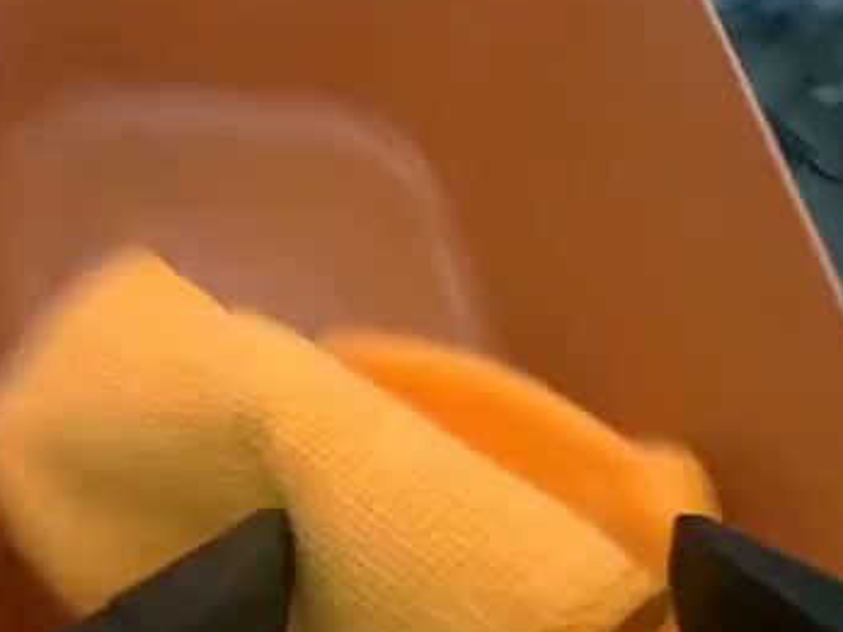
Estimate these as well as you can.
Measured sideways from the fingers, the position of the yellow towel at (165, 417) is 50 mm to the left.
